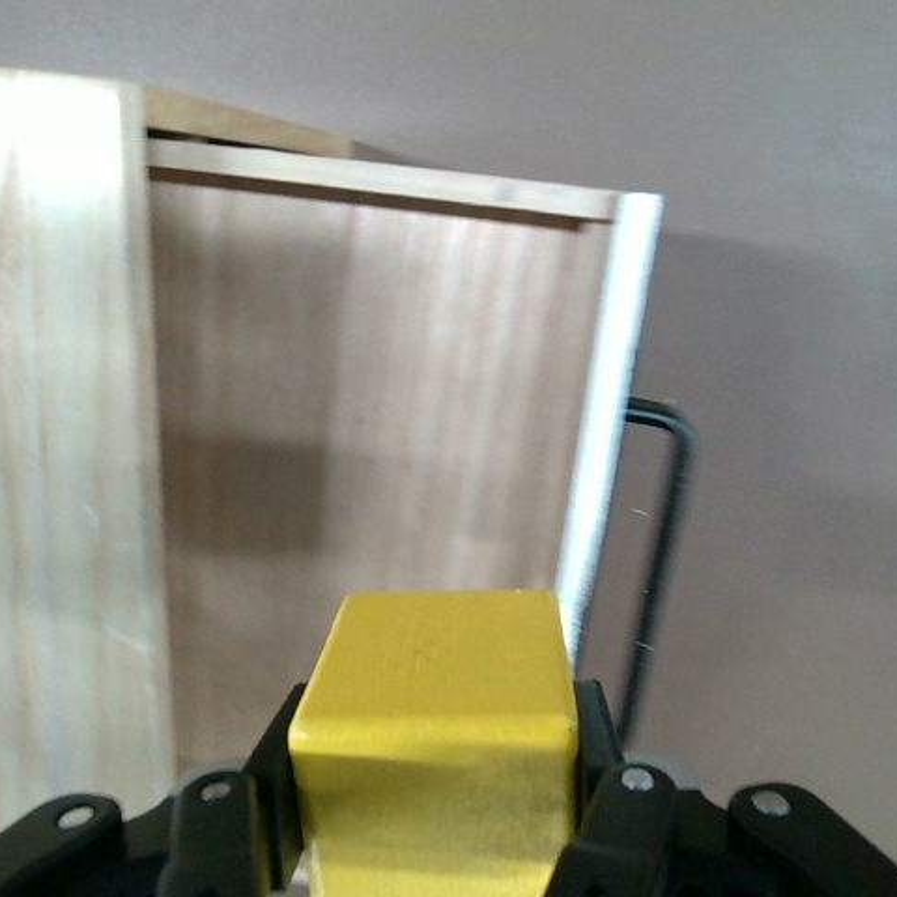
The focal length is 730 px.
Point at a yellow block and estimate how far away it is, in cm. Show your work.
Location: (434, 733)
Opposite edges: (290, 743), (576, 743)
Apparent size = 576 - 290 = 286 px
Actual size: about 4.8 cm
Distance from the camera = focal length * actual size / apparent size = 730 * 4.8 / 286 = 12.3 cm
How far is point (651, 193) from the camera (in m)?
0.384
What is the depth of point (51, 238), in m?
0.219
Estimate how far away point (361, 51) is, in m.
0.383
